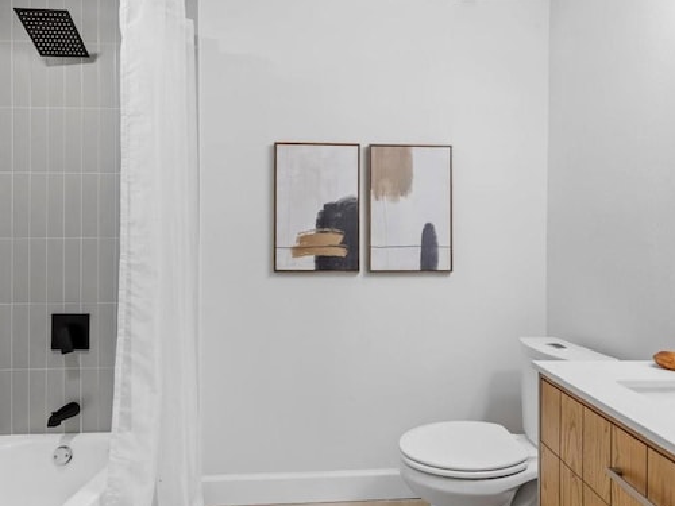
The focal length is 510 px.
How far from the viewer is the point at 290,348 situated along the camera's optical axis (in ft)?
7.83

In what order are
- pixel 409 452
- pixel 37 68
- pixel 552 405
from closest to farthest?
pixel 552 405 < pixel 409 452 < pixel 37 68

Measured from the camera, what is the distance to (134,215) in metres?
1.76

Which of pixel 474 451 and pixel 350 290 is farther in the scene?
pixel 350 290

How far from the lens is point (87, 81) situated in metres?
2.31

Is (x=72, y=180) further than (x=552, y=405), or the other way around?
(x=72, y=180)

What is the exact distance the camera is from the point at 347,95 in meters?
2.37

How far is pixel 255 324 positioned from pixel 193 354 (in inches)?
12.9

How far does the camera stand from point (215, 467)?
2369 mm

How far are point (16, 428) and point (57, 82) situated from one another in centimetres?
153

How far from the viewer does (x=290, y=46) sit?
2.36m

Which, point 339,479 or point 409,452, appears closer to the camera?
point 409,452

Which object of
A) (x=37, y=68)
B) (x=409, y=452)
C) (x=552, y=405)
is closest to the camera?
(x=552, y=405)

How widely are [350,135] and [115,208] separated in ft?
3.63

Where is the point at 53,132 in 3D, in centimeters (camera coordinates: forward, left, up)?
(231, 125, 53)

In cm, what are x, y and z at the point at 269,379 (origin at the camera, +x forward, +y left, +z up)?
(238, 31, -58)

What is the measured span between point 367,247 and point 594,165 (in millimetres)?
1012

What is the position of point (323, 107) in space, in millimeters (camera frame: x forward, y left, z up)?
(2369, 64, 673)

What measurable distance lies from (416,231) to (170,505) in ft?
4.95

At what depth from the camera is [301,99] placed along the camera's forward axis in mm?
2363

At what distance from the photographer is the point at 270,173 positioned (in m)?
2.37

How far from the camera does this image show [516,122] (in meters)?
2.41

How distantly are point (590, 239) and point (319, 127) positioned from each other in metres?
1.27
